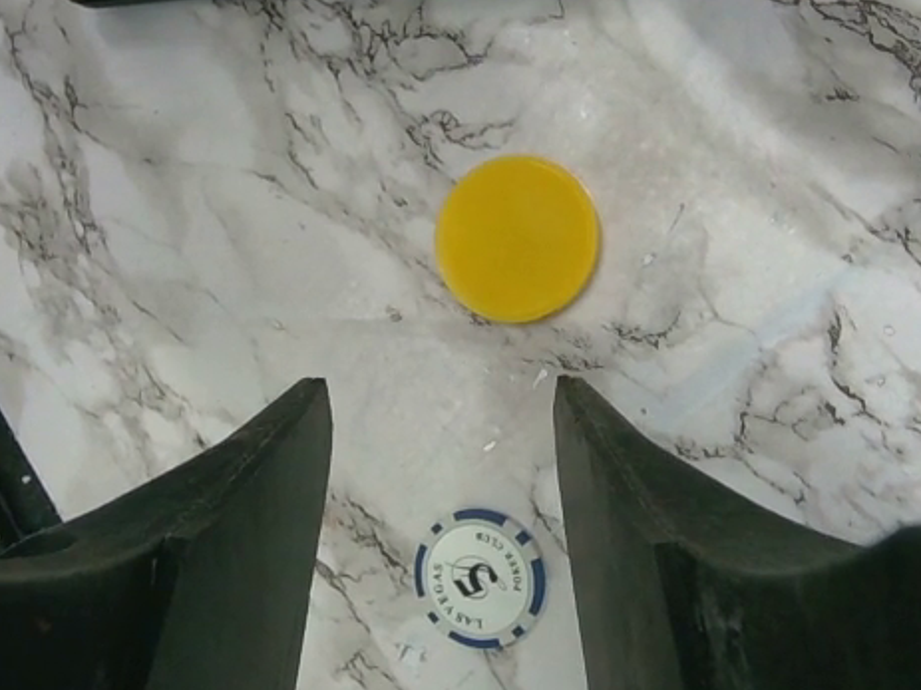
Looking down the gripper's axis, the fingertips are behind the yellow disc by 0.082 meters.
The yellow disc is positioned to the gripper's right.
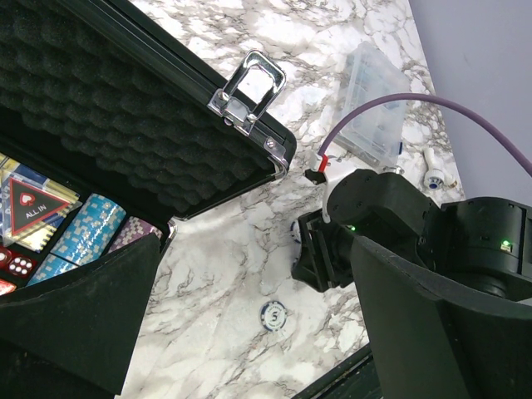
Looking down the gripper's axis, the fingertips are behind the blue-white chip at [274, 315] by 0.090 meters.
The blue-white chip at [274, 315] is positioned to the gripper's right.
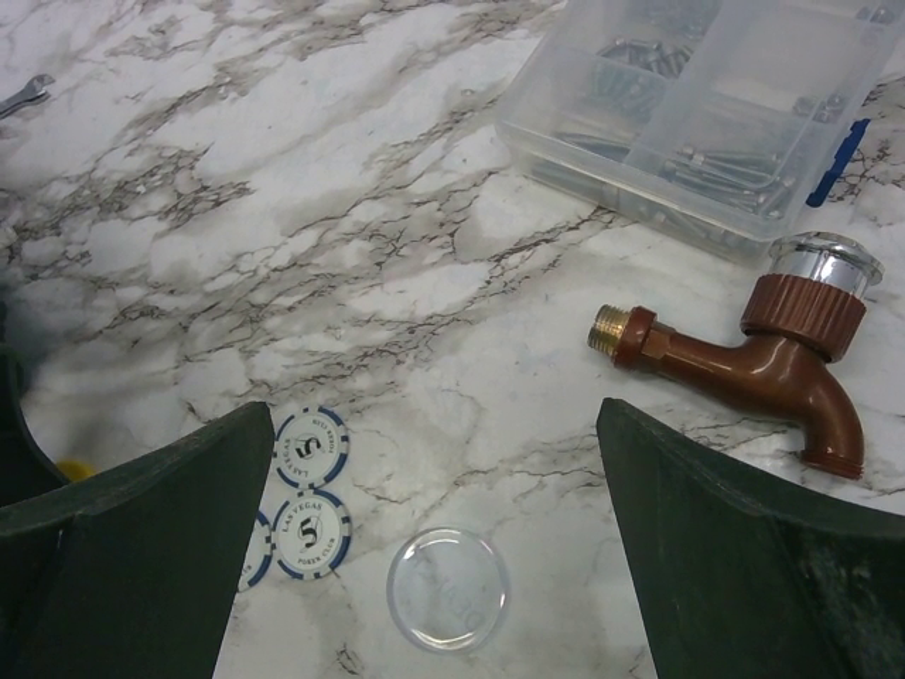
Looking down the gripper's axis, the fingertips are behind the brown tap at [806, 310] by 0.053 meters.
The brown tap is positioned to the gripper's right.
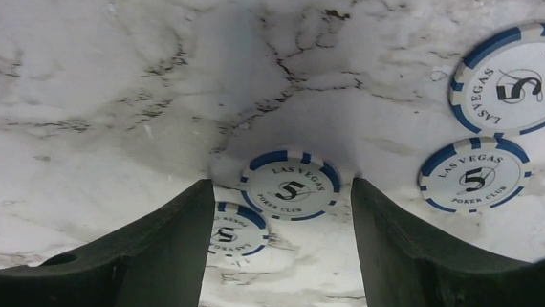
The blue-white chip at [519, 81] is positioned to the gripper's right.
